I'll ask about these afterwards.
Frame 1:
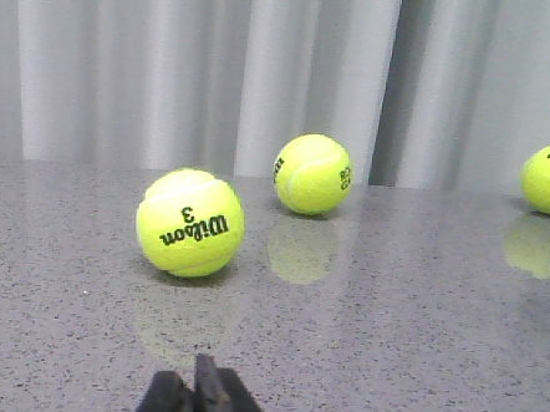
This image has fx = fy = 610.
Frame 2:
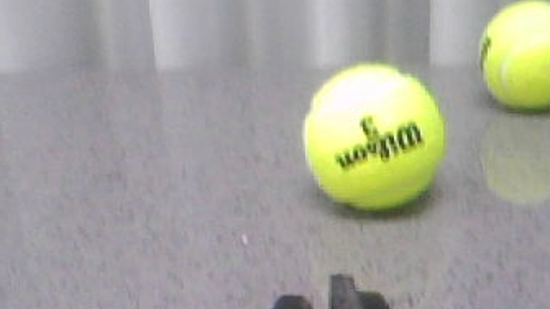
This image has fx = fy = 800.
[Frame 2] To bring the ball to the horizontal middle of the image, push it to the left.
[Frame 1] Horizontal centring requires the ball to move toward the right.
